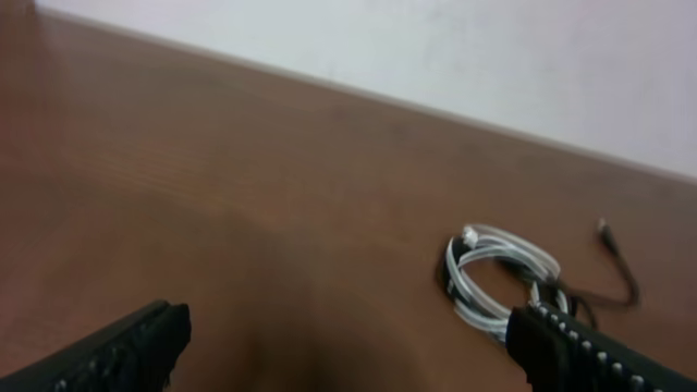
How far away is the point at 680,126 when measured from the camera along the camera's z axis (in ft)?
1.873

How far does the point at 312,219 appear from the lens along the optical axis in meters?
0.337

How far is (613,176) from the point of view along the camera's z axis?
1.822 feet

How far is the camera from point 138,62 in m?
0.502

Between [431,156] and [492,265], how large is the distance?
0.183 meters

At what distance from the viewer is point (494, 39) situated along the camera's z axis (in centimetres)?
51.8

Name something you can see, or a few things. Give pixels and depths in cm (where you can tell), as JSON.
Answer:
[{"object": "cables", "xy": [496, 277]}, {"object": "white cable", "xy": [466, 285]}, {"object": "black cable", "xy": [607, 302]}, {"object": "pale wall", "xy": [490, 54], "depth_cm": 53.2}]

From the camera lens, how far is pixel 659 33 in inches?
19.42

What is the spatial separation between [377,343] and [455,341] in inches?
2.50

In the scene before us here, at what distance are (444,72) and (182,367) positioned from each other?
0.518 meters

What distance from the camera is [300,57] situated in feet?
1.852

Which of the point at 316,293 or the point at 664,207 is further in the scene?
the point at 664,207

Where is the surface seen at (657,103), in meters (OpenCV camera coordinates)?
(0.482, -0.146, 0.551)

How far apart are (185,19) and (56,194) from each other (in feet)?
1.238

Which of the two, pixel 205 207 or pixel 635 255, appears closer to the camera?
pixel 205 207

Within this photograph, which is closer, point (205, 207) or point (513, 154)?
point (205, 207)

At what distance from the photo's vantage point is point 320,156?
42.0 centimetres

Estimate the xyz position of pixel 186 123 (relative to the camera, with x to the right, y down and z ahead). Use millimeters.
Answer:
(-192, -86, 413)
